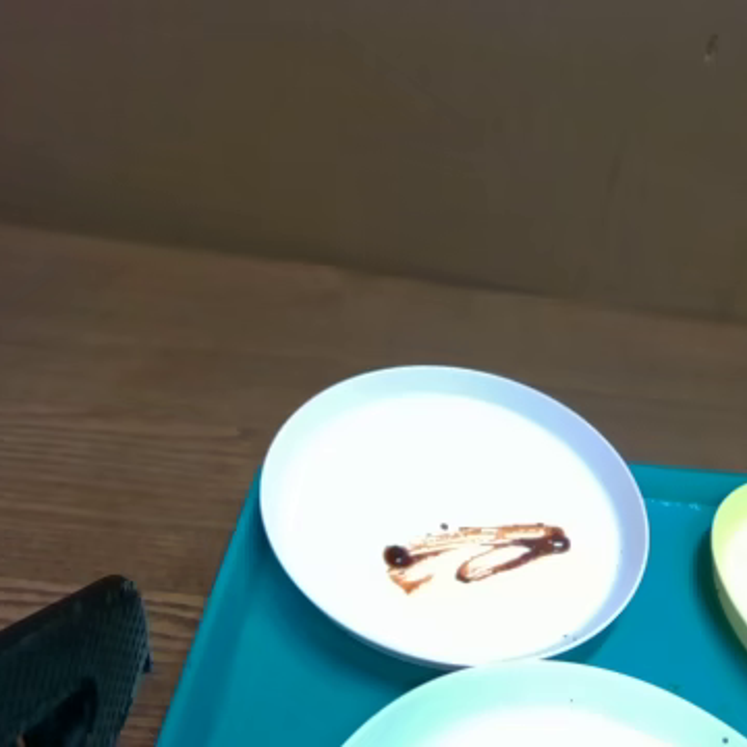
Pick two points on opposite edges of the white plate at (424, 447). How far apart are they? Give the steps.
Real size ≈ 18.1 cm
Opposite edges: (264, 516), (644, 516)
Size in pixels = 644 − 264 = 380 px
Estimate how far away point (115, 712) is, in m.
0.087
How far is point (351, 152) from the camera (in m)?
0.546
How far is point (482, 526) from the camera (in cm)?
33.6
